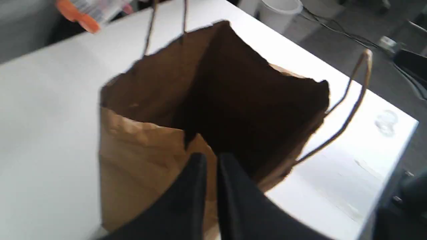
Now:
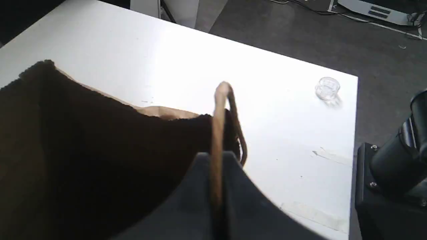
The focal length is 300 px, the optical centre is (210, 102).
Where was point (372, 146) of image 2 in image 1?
[406, 172]
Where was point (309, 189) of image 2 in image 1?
[342, 185]
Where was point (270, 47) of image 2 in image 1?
hidden
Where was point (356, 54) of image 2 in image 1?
[424, 116]
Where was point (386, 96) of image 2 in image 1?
out of view
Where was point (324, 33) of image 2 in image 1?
[398, 85]
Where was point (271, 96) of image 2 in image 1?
[335, 108]
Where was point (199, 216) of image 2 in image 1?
on the gripper
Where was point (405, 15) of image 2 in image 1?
out of view
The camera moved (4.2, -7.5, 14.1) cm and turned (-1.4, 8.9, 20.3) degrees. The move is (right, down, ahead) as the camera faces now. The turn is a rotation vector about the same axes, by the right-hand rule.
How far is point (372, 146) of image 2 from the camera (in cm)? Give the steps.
Same point in image 1: (406, 172)
Lens distortion: small
Without the rotation = (406, 172) rotated by (1.4, -8.9, -20.3) degrees = (355, 101)
Shift in y = 101 − 146 = -45 px
Pixels from centre = 101 − 102 = -1 px
Depth = (focal length × move down − pixels from centre × move ahead) / shift = (300 × (-7.5) − (-1) × 14.1) / (-45) = (-2250 − (-14.1)) / (-45) = -2235.9 / (-45) = 49.7 cm
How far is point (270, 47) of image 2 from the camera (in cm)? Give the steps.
Same point in image 1: hidden, so can't triangulate
Depth by eye ≈ 195.9 cm
